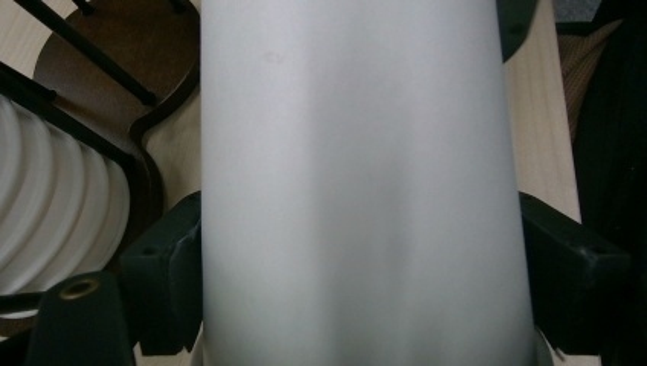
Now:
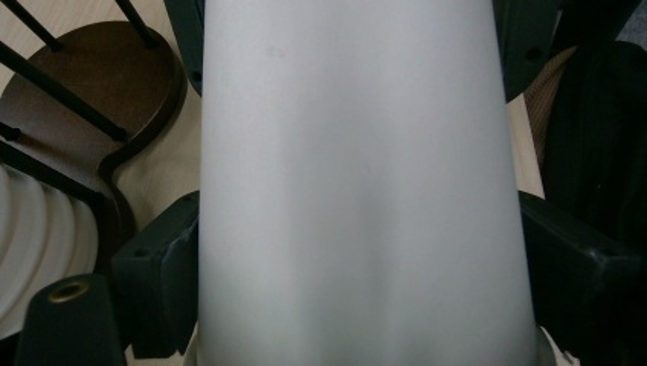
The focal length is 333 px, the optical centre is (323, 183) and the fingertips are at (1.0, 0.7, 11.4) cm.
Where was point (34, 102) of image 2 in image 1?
[68, 65]
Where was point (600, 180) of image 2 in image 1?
[633, 163]
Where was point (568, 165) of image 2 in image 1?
[601, 146]
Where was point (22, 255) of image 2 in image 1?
[62, 210]
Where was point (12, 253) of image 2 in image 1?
[55, 208]
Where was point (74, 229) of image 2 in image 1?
[108, 189]
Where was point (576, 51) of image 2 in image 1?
[620, 25]
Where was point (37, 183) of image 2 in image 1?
[75, 142]
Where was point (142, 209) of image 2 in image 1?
[170, 173]
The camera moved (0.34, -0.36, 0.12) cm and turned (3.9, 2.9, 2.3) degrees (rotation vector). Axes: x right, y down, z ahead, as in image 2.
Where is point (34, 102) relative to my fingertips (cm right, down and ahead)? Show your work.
Same point in image 1: (68, 65)
Lens distortion: small
Corrected for the turn = (68, 65) rotated by (-3.9, -2.9, -2.3) degrees = (42, 96)
Parallax in x = 42 - 34 = 8 px, too small to triangulate
Depth by eye ≈ 19.2 cm
Right of the camera ≈ -16.9 cm
Down from the camera ≈ -4.7 cm
From the fingertips = (right, down, depth) - fingertips = (-16.9, -4.7, 19.2) - (1.0, 0.7, 11.4) = (-17.9, -5.4, 7.8) cm
Between the fingers? no
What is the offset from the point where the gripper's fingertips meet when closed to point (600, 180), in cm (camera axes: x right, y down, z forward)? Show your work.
Same point in image 1: (633, 163)
Lens distortion: small
Corrected for the turn = (633, 163) rotated by (-3.9, -2.9, -2.3) degrees = (602, 175)
Parallax in y = 175 - 180 = -5 px, too small to triangulate
Depth by eye ≈ 20.5 cm
Right of the camera ≈ 17.3 cm
Down from the camera ≈ -0.2 cm
From the fingertips = (right, down, depth) - fingertips = (17.3, -0.2, 20.5) - (1.0, 0.7, 11.4) = (16.3, -0.9, 9.1) cm
Between the fingers? no
